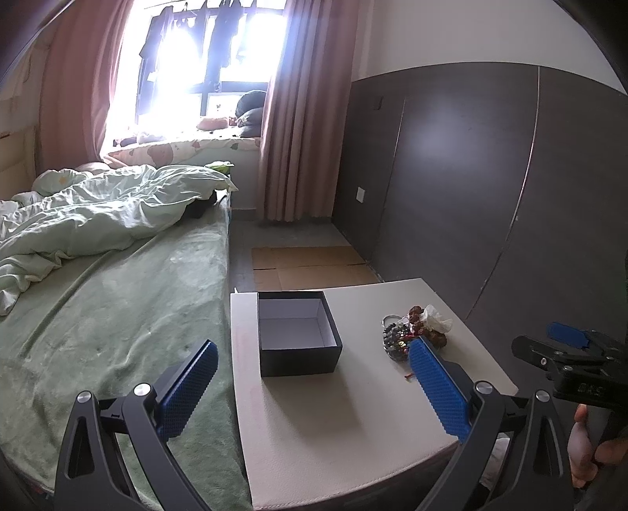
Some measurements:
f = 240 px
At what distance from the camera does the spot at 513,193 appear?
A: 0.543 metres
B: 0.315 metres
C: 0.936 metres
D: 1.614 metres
A
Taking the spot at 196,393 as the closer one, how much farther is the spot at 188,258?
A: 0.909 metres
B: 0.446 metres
B
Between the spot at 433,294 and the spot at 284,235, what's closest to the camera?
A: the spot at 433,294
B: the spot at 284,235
A
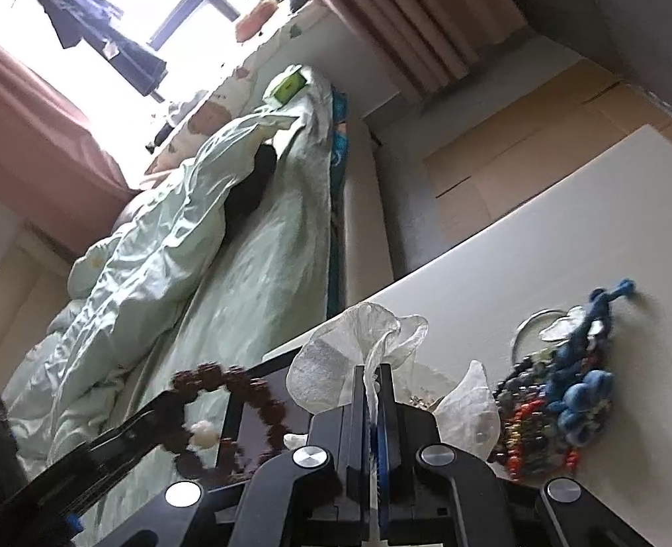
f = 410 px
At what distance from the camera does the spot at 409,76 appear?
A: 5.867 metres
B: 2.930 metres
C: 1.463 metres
C
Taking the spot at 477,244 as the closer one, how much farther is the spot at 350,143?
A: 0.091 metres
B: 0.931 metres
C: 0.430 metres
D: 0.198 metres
B
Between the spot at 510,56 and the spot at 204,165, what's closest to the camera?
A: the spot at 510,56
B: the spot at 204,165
B
